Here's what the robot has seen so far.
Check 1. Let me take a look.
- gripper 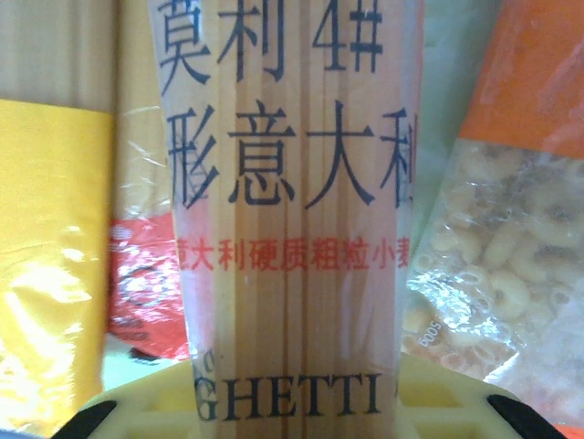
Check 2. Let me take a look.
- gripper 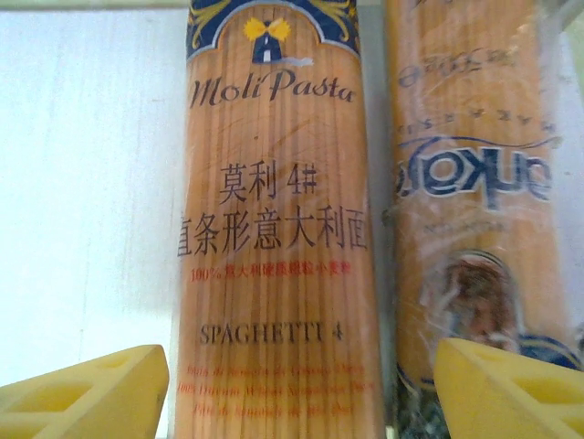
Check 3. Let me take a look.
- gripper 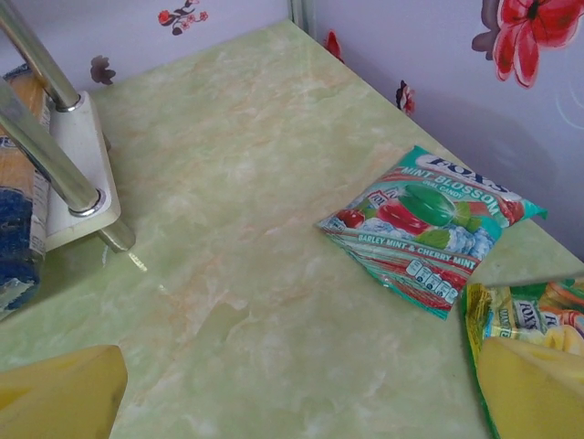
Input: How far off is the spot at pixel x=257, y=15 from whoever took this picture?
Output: Close to 56.0 cm.
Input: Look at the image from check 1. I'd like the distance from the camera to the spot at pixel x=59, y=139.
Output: Maybe 14.1 cm.
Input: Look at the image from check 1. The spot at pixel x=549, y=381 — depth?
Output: 15.0 cm from the camera.
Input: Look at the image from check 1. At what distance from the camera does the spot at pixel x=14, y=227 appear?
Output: Close to 14.3 cm.
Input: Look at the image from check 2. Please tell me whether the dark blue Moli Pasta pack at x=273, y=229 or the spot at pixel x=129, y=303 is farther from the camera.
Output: The spot at pixel x=129, y=303 is the farther one.
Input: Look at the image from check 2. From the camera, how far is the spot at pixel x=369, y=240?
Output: About 12.9 cm.
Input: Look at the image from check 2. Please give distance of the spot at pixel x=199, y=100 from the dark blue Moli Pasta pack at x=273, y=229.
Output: Straight line: 6.2 cm.
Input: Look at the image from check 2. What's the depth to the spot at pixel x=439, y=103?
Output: The depth is 13.6 cm.
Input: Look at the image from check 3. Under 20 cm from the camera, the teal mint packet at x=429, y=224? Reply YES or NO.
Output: NO
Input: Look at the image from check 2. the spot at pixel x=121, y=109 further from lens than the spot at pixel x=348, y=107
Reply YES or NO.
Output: YES
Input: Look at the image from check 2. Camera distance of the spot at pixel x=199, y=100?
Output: The depth is 14.0 cm.
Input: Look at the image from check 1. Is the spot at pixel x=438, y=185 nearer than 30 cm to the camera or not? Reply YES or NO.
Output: YES
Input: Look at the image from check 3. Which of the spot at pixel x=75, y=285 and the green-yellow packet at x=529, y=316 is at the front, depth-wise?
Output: The nearer one is the green-yellow packet at x=529, y=316.
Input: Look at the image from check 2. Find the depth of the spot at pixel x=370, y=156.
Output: Maybe 15.0 cm.
